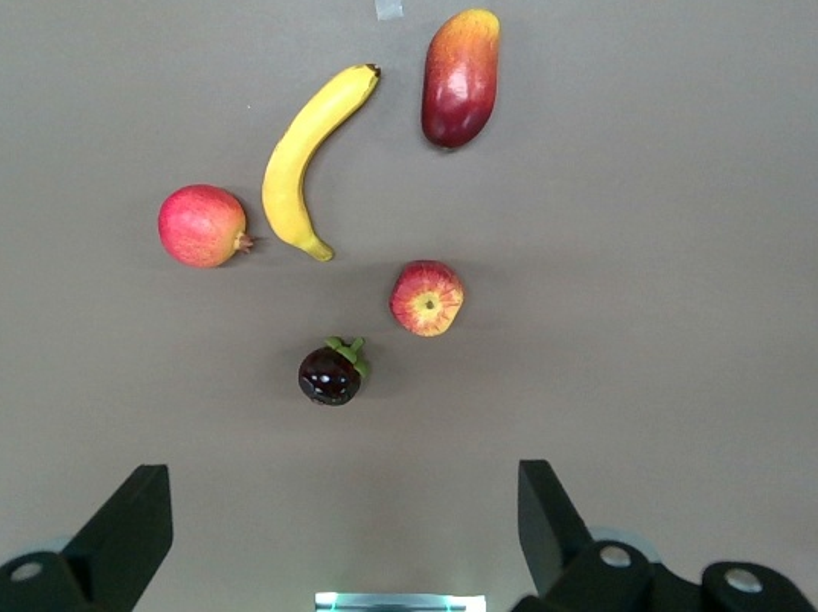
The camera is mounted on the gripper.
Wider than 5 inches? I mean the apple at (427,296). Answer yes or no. No.
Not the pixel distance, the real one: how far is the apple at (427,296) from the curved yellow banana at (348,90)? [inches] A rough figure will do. Around 8 inches.
